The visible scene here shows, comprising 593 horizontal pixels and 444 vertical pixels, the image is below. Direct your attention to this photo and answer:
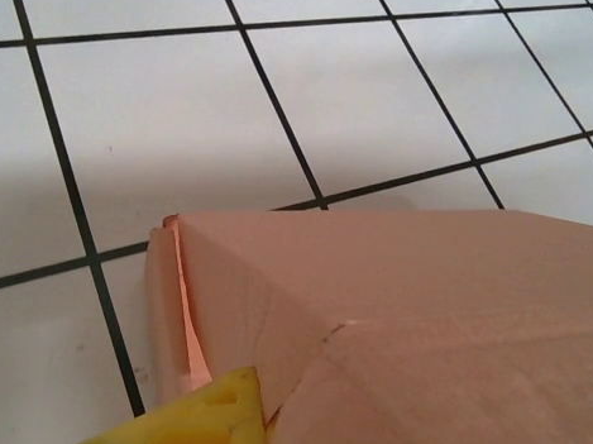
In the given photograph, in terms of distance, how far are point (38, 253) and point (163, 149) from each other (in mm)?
65

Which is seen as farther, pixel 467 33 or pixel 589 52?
pixel 589 52

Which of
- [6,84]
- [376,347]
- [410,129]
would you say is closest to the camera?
[376,347]

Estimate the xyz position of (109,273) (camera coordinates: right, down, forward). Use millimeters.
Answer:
(-67, 19, 175)

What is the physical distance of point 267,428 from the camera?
7.2 centimetres

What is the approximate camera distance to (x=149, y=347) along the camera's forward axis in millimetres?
170

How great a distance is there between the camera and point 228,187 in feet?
0.68

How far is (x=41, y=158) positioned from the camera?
0.595ft

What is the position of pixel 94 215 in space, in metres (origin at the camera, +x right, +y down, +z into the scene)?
(-0.076, -0.002, 0.181)

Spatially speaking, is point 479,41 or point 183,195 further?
point 479,41

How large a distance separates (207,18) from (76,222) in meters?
0.13

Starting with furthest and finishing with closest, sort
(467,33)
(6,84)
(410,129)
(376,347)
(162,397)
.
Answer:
(467,33)
(410,129)
(6,84)
(162,397)
(376,347)

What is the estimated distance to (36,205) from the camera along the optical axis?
0.570ft

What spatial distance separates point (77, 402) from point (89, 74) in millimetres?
132

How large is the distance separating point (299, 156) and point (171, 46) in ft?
0.26

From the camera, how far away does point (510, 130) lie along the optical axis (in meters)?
0.30

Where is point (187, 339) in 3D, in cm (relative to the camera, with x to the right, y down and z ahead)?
(-3.3, 3.6, 15.1)

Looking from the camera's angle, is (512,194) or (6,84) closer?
(6,84)

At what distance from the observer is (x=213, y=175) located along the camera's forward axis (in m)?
0.21

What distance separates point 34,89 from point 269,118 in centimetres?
10.1

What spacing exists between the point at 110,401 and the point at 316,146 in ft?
0.46

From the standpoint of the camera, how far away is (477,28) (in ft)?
1.08

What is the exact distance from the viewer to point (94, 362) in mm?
161
